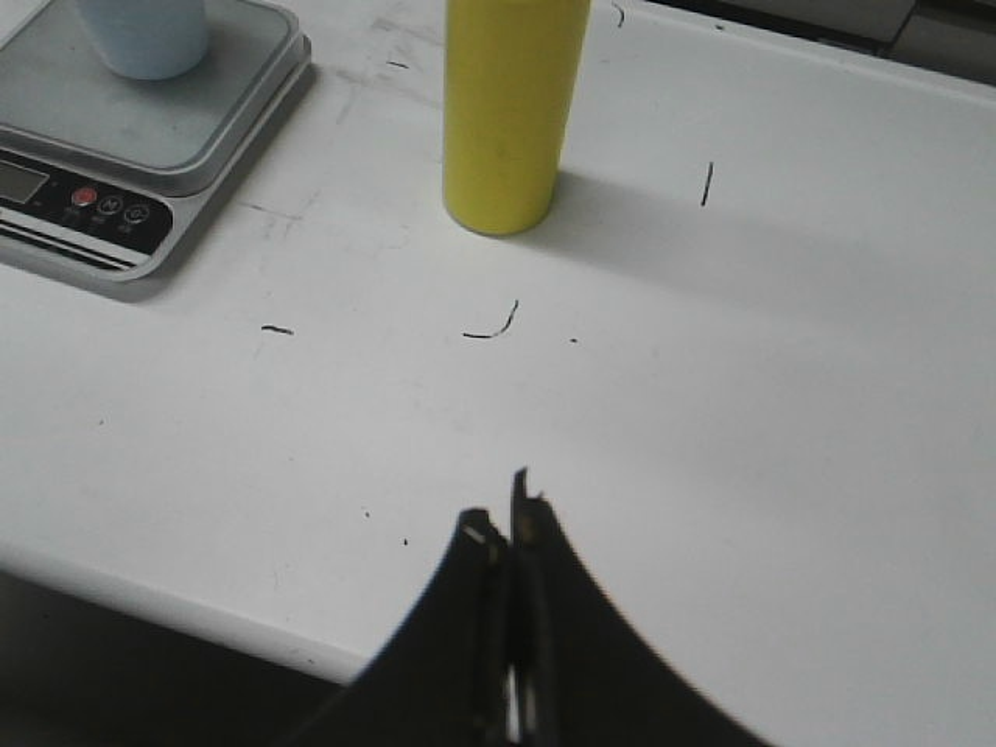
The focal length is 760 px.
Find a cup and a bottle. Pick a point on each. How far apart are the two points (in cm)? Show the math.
Cup: at (150, 39), depth ≈ 38.5 cm
Bottle: at (514, 50), depth ≈ 32.3 cm
Difference in the image plane ≈ 18.2 cm
Depth difference = 38.5 - 32.3 = 6.2 cm
Total distance = sqrt(difference in the image plane^2 + depth difference^2) = sqrt(18.2^2 + 6.2^2) = 19.2 cm
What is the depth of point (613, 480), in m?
0.35
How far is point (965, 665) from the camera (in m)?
0.32
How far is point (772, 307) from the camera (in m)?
0.41
